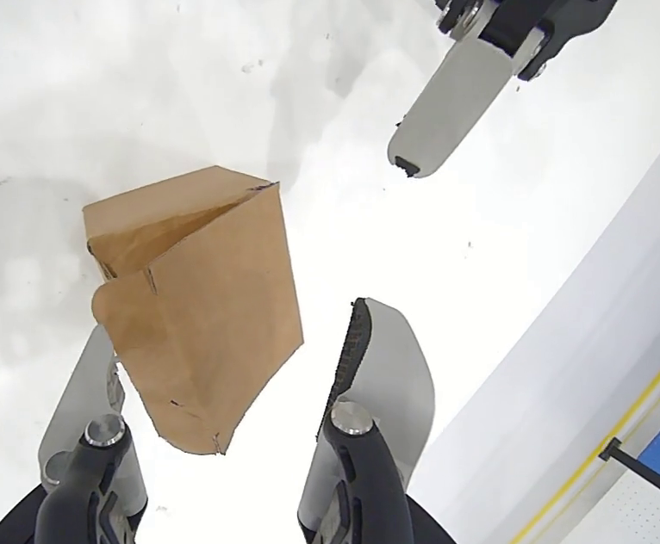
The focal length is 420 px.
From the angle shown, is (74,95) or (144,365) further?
(74,95)

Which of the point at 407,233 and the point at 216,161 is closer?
the point at 216,161

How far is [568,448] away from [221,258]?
2.541 m

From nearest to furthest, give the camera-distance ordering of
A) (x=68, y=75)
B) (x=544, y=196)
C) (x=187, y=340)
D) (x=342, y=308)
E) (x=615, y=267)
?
(x=187, y=340) → (x=68, y=75) → (x=342, y=308) → (x=544, y=196) → (x=615, y=267)

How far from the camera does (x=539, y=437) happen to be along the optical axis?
201.6 cm

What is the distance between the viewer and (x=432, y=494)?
5.891ft

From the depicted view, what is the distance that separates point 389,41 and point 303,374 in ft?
0.757

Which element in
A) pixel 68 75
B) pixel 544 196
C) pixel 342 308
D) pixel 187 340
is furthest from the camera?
pixel 544 196

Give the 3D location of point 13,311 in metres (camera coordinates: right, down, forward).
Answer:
(-0.179, 0.021, 0.204)

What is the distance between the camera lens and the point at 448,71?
0.481 feet

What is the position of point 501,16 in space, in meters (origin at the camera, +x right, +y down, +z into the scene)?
(0.048, -0.072, 0.135)

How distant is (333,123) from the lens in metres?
0.270

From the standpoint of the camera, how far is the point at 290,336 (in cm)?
19.3

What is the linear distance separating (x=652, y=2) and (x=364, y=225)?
0.301 metres

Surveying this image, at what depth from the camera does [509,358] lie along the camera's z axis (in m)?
1.659

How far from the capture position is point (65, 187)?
20.3 cm

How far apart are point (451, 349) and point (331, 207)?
7.53 inches

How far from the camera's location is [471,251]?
36.7 centimetres

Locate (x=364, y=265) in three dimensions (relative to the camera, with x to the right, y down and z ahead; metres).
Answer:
(0.020, -0.004, 0.318)

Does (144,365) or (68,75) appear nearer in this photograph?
(144,365)

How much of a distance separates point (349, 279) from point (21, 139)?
0.219m

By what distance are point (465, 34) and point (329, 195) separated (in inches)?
5.97

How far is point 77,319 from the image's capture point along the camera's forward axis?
224 mm
